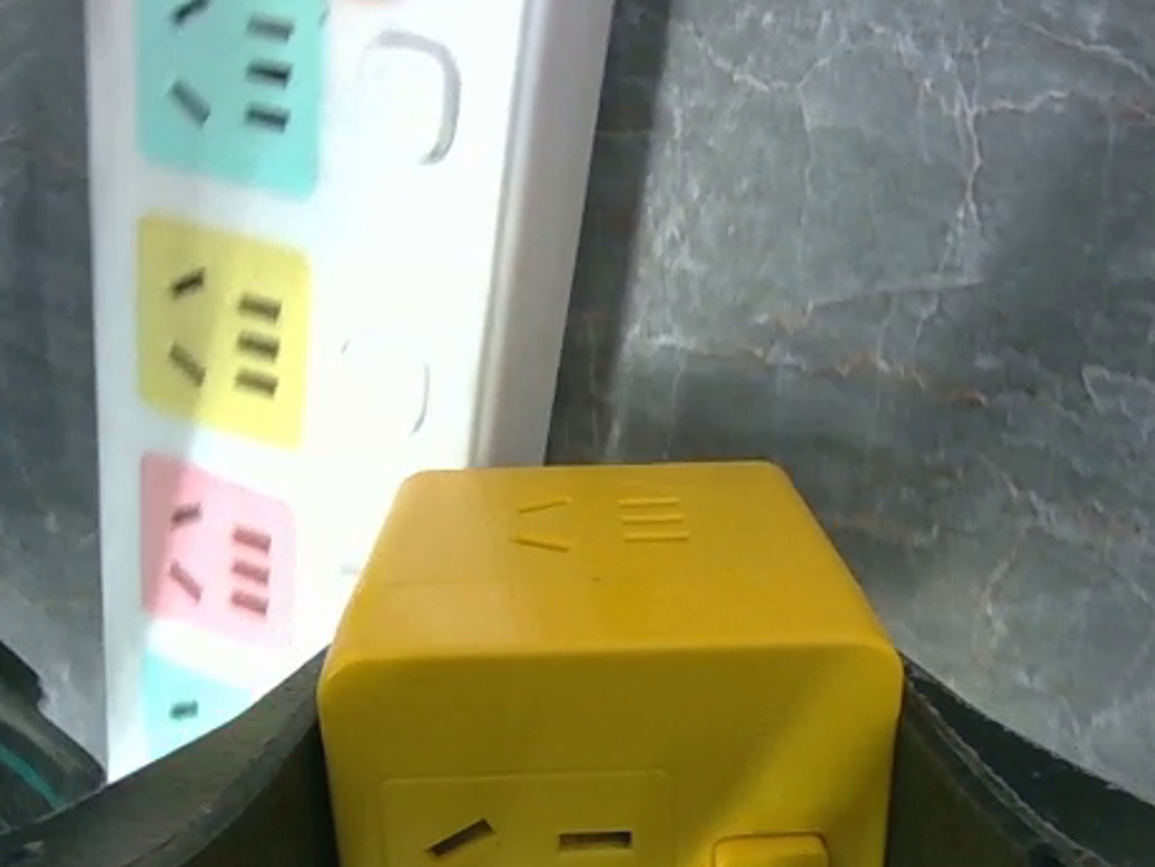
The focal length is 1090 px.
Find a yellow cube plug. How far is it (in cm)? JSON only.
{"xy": [613, 679], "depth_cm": 10.7}
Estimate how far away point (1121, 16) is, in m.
0.14
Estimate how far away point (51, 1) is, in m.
0.20
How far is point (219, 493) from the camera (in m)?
0.19
